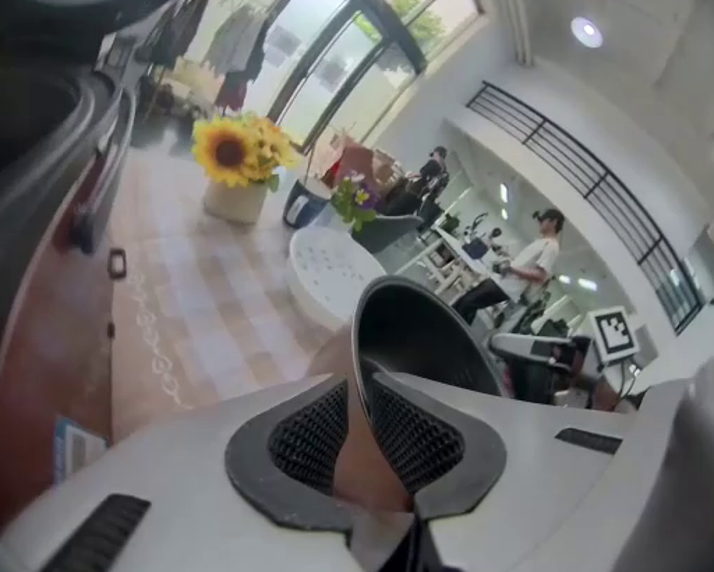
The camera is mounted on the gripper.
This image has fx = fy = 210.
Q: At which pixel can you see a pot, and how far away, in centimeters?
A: column 426, row 332, 19.0 cm
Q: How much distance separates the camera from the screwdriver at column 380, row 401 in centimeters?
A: I can't find the screwdriver in this picture.
